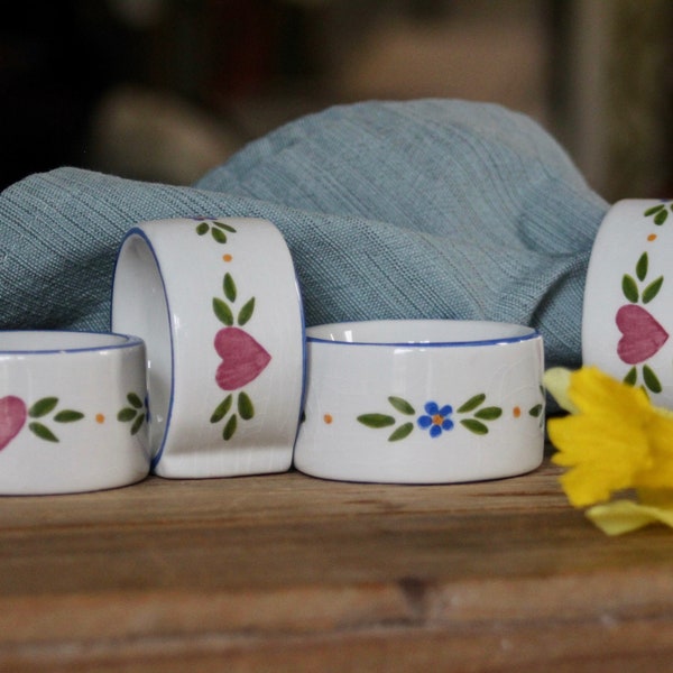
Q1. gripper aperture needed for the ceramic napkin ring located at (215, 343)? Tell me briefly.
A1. My estimate is 30 millimetres.

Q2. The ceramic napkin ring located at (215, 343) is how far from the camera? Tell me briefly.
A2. Somewhere near 332 millimetres.

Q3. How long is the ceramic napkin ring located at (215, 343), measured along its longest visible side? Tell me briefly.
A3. close to 49 millimetres

